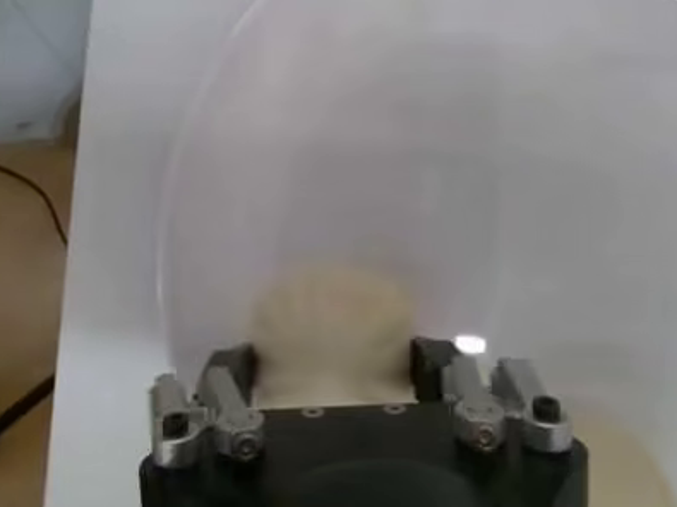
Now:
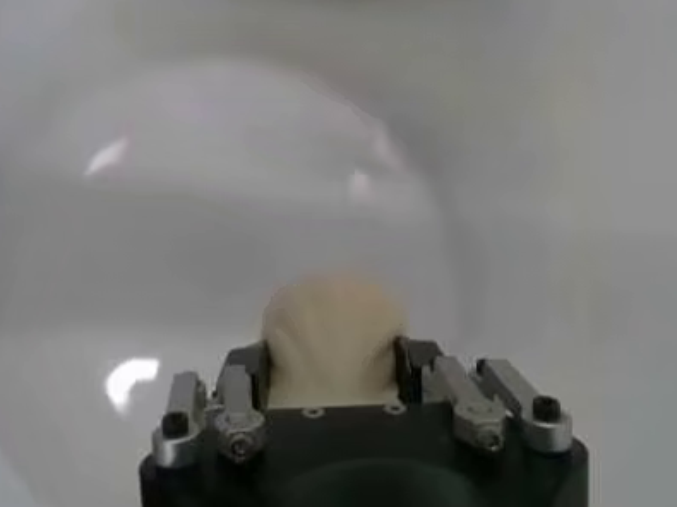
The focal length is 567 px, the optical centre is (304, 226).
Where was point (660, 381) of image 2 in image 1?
out of view
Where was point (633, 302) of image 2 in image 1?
out of view
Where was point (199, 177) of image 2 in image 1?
[493, 62]
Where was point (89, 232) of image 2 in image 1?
[333, 153]
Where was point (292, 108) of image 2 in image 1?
out of view
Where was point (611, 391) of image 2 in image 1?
out of view
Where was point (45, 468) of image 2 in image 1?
hidden
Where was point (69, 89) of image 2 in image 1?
out of view
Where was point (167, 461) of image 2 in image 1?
on the gripper
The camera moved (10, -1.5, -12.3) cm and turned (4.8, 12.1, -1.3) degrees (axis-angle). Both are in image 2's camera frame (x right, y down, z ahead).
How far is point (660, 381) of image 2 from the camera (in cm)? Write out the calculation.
Match in image 1: out of view, so can't triangulate
Estimated depth: about 44.8 cm
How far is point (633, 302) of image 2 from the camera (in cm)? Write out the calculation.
Match in image 1: out of view, so can't triangulate
Estimated depth: about 45.0 cm
